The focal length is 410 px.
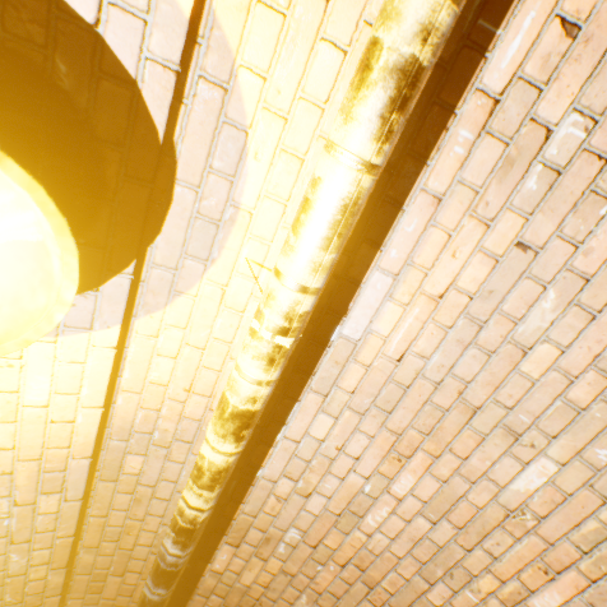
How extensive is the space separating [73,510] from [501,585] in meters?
2.02

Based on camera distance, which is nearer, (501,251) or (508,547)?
(501,251)

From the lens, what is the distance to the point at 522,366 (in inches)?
57.0

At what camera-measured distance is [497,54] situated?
1.20m

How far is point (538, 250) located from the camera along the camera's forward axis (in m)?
1.33

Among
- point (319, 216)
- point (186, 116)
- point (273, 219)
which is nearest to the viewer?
point (319, 216)

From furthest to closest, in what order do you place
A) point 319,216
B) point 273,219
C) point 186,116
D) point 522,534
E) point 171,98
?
point 522,534
point 273,219
point 186,116
point 171,98
point 319,216

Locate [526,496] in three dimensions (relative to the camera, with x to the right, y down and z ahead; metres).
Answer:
(0.91, 0.79, 1.53)

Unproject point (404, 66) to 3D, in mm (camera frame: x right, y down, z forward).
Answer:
(206, -465, 850)

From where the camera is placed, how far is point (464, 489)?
5.46 ft

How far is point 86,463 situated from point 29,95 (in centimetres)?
144

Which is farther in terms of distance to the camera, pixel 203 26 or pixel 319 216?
pixel 203 26

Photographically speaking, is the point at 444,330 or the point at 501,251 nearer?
the point at 501,251

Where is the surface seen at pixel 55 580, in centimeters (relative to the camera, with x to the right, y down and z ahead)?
(-137, 155, 224)

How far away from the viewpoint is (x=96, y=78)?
1.10 m

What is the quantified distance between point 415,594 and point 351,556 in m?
0.37

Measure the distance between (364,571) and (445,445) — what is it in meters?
0.95

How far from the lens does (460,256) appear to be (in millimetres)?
1416

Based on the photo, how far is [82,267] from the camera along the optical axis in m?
1.33

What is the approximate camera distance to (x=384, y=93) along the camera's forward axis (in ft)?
2.86

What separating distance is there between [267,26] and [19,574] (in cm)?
270

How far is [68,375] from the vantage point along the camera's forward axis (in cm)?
153

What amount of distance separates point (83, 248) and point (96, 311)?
23 cm
